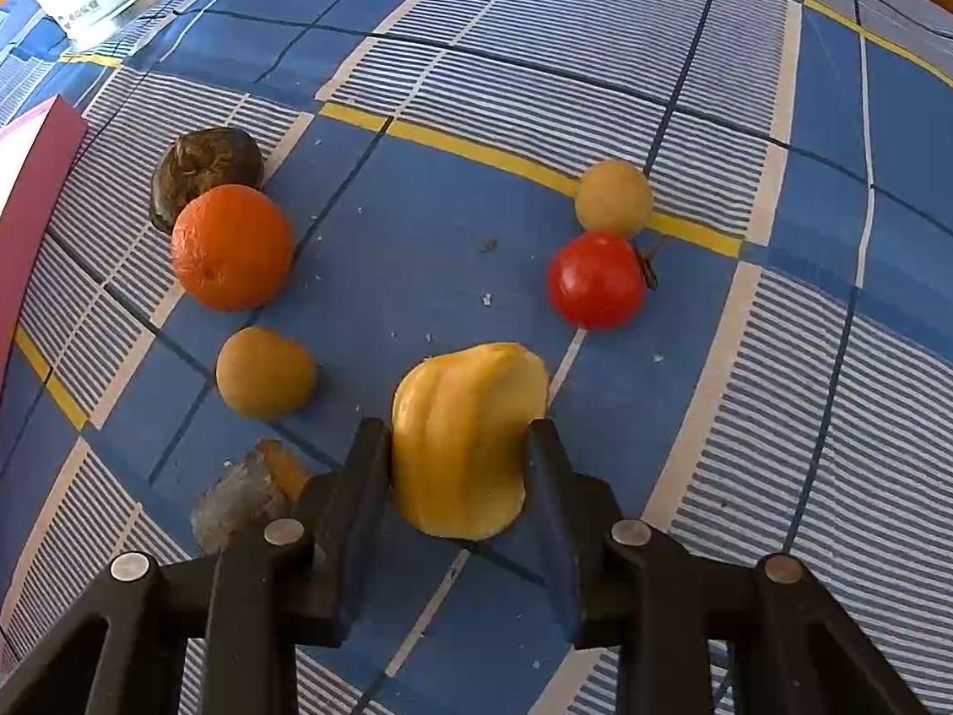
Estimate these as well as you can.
Q1. If this photo were mirrored horizontally, would the red fruit seen at (595, 282) appear to the right or left of the pale round fruit seen at (267, 374)?
A1. Left

Q2. Which direction should the pale round fruit seen at (267, 374) be nudged, left or right, to bring it sideways toward the red fruit seen at (595, 282) in the picture?
A2. Right

